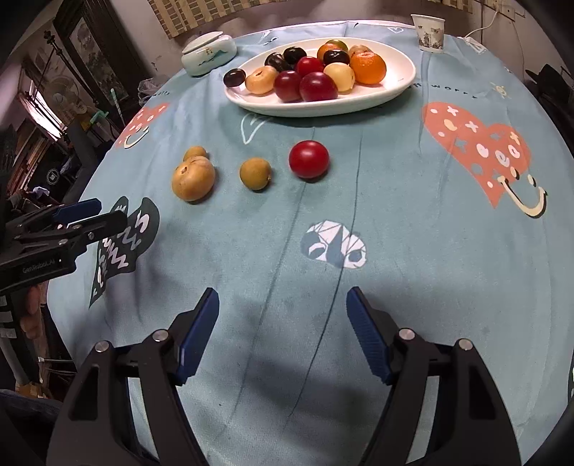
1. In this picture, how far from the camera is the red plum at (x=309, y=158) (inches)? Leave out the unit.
6.2
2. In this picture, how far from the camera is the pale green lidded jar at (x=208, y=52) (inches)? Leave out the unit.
13.1
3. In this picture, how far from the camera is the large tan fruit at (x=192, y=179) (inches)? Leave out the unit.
7.0
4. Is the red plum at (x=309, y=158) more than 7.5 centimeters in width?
no
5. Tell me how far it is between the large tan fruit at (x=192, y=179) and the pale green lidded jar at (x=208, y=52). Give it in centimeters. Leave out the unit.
38.4
